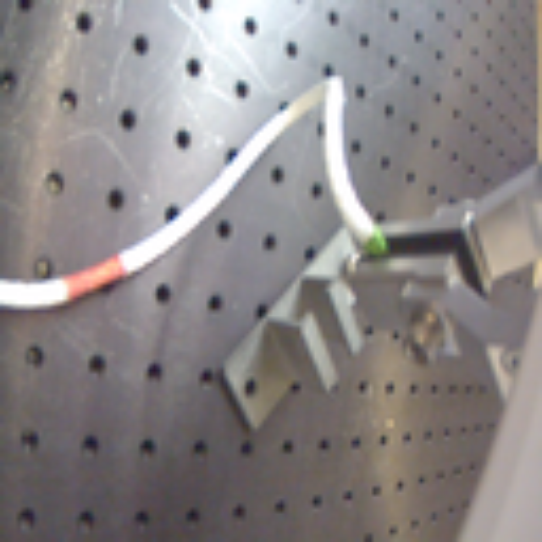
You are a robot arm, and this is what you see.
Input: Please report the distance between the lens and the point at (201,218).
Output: 185 mm.
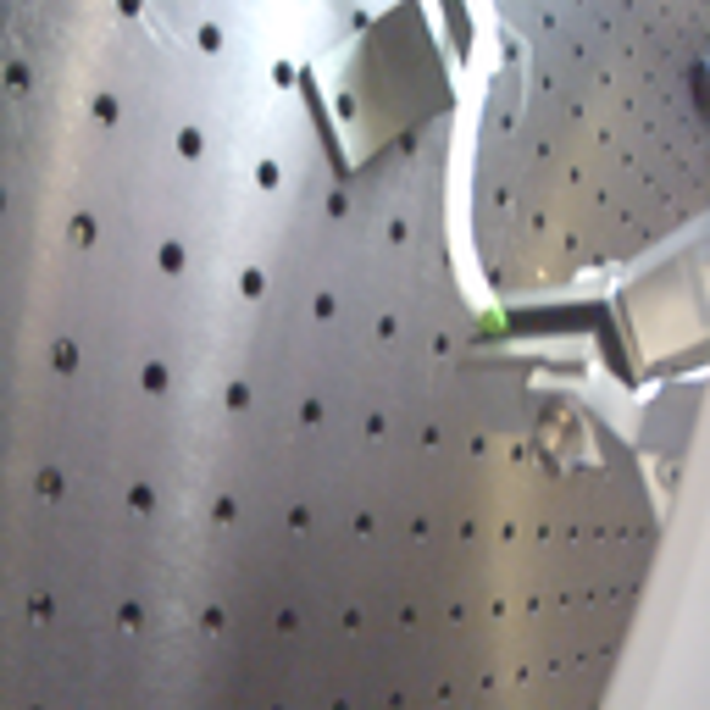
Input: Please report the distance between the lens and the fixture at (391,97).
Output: 188 mm.
